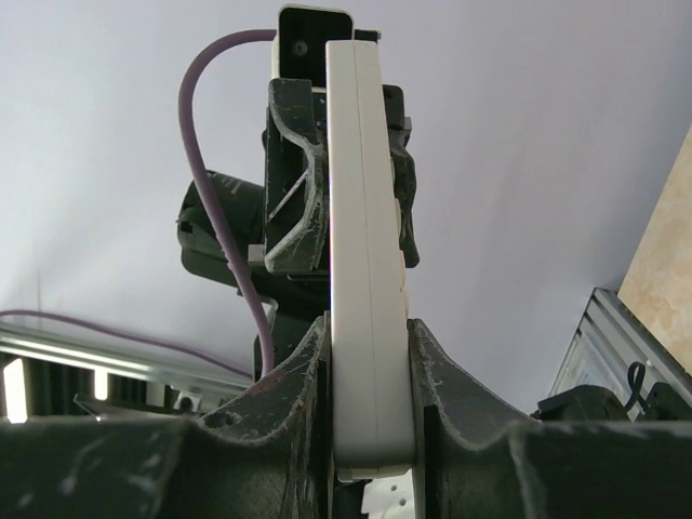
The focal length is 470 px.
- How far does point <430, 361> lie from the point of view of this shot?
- 104 mm.
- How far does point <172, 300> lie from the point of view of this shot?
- 757 mm.
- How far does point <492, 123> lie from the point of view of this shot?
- 594 mm.
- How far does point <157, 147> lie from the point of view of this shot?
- 667 mm.
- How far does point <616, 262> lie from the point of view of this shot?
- 640 mm.
